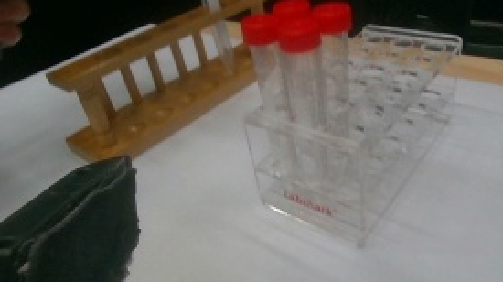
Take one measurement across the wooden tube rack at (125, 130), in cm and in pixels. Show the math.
True size ≈ 8.8 cm
Edges: (154, 28), (194, 118)
Size in pixels = √((194 − 154)² + (118 − 28)²) = 98 px
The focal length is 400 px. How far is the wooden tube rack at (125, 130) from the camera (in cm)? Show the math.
Depth = focal length × true size ÷ size in pixels = 400 × 8.8 ÷ 98 = 35.9 cm
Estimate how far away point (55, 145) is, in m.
0.38
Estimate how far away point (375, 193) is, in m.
0.26
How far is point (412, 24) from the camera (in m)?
2.09
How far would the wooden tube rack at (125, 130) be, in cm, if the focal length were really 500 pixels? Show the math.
Depth = focal length × true size ÷ size in pixels = 500 × 8.8 ÷ 98 = 44.9 cm
